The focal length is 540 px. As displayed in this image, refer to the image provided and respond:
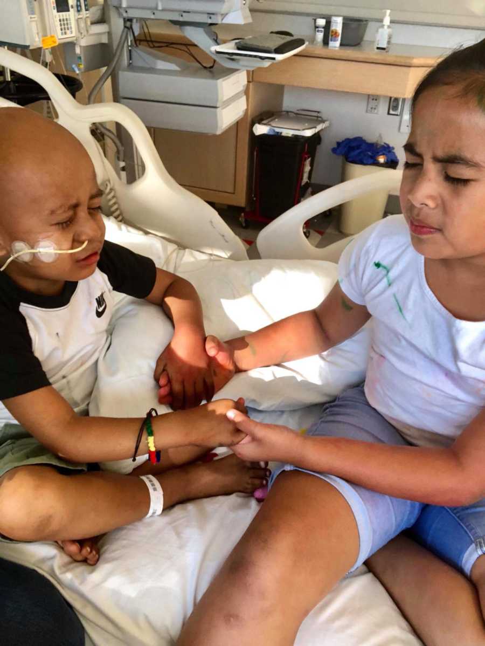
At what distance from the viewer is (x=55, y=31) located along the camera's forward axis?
1547 millimetres

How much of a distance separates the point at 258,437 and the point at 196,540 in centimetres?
19

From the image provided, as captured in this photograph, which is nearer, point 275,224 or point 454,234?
point 454,234

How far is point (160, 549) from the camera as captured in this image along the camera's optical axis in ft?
2.77

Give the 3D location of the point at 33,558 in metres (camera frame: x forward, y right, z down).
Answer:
(0.85, -0.33, 0.37)

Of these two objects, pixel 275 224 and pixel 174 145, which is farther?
pixel 174 145

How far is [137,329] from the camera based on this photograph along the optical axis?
44.2 inches

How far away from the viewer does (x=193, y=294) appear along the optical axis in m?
1.21

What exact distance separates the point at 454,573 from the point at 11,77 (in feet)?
5.78

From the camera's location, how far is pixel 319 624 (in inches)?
30.4

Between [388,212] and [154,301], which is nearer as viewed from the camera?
[154,301]

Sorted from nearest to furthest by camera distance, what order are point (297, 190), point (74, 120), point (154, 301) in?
1. point (154, 301)
2. point (74, 120)
3. point (297, 190)

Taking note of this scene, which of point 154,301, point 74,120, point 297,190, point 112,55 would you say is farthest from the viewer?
point 297,190

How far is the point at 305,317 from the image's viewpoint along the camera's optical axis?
1144mm

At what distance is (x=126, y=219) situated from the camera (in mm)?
1691

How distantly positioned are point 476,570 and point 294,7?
3.09m

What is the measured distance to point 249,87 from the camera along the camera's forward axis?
2713 mm

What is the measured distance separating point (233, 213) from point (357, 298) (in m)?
2.27

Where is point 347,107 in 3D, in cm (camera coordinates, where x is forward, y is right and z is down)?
(318, 62, -127)

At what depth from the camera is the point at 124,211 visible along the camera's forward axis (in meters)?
1.67

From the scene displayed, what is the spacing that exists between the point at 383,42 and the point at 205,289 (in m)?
1.99

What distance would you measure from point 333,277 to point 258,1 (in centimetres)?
244

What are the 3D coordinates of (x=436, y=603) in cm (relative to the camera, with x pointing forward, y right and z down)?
(78, 28, 40)
